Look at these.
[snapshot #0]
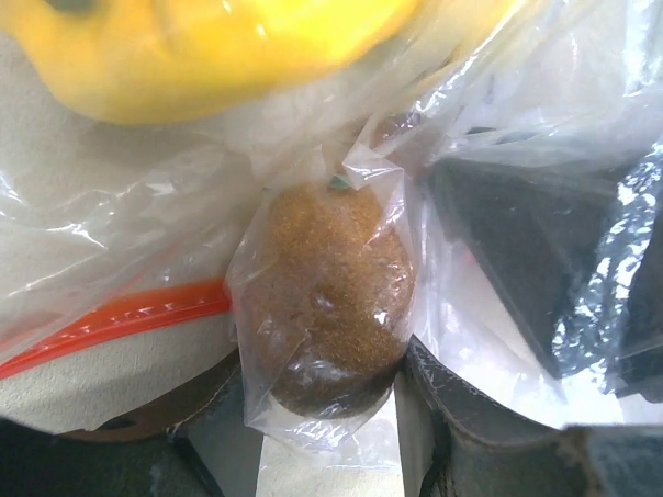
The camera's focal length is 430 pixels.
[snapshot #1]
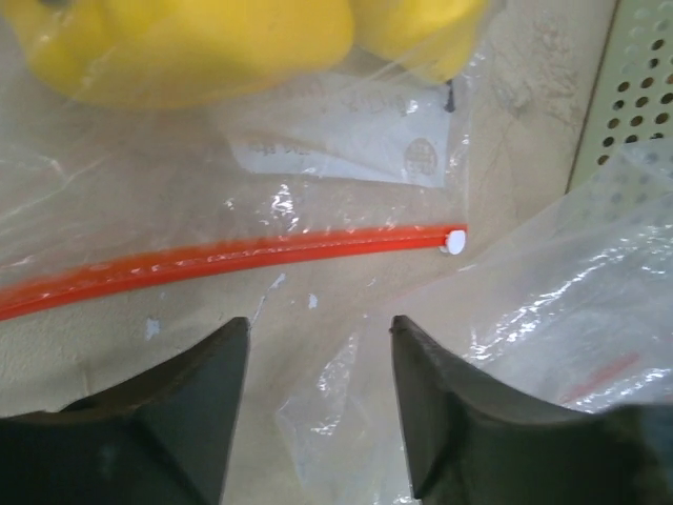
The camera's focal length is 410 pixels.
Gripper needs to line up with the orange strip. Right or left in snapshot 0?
Left
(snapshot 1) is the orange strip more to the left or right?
Left
